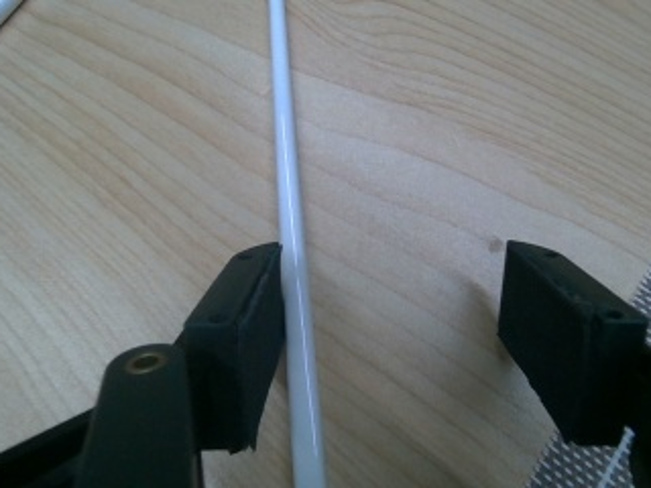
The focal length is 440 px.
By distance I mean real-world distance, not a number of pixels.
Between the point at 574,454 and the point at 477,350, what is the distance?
30 millimetres

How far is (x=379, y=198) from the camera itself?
12.0 cm

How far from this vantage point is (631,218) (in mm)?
114

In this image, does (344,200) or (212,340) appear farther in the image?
(344,200)

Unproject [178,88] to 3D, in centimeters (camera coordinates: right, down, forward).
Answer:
(-4.4, -4.7, 13.7)

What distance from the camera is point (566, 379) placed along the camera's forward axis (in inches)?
2.69

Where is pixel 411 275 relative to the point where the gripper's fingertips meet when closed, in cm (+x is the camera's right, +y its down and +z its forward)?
(0.6, 0.2, 0.0)

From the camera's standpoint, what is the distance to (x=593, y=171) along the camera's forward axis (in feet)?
0.394

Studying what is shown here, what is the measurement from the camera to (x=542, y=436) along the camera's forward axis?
9.6 centimetres

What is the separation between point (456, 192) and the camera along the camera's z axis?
120 millimetres

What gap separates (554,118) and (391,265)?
0.224ft

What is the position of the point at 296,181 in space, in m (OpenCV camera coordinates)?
(-0.008, -0.017, 0.122)

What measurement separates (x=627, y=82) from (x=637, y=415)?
113 millimetres

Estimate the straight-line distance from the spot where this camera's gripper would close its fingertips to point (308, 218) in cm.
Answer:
2.6

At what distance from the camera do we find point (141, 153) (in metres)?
0.129

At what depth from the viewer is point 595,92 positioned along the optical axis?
0.426ft

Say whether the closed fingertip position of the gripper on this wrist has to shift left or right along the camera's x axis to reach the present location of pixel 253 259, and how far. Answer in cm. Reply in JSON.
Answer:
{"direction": "left", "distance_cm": 3.0}

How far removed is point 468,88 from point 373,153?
0.038 m

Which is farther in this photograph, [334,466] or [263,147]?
[263,147]

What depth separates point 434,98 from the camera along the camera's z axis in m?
0.132

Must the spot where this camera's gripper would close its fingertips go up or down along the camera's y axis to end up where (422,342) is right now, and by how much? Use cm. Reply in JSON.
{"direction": "down", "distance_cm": 1.7}

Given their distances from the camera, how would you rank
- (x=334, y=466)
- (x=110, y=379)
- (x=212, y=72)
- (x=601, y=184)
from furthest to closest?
(x=212, y=72), (x=601, y=184), (x=334, y=466), (x=110, y=379)

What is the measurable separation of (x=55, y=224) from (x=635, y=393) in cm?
13.5

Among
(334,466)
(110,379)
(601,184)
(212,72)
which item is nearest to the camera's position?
(110,379)

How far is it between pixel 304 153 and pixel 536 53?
82mm

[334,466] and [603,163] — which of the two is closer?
[334,466]

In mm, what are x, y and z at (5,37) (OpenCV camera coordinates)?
(-102, -66, 147)
